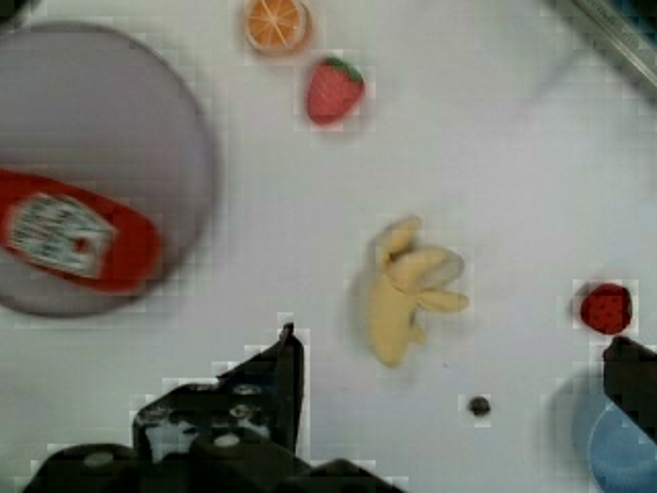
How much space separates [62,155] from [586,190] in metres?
0.439

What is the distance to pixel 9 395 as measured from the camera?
1.783 ft

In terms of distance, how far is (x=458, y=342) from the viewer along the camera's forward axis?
54.6cm

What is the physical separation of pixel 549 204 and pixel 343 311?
20.1 centimetres

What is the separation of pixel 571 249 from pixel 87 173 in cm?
41.0

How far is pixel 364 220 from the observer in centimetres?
55.3

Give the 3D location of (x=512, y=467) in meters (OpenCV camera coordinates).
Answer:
(0.156, 0.187, 0.541)

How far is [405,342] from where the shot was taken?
532 millimetres

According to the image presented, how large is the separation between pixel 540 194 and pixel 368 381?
22.1 cm

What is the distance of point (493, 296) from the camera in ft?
1.797

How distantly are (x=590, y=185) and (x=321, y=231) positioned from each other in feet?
0.779

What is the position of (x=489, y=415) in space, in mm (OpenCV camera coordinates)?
(137, 144, 543)

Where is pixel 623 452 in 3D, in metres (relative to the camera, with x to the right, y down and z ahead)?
(0.246, 0.173, 0.534)

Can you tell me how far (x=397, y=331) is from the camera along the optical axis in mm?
531

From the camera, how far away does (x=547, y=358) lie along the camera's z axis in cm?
54.5

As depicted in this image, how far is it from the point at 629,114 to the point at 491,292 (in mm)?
199

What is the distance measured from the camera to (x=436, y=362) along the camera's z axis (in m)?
0.545

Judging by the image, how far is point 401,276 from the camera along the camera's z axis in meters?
0.528
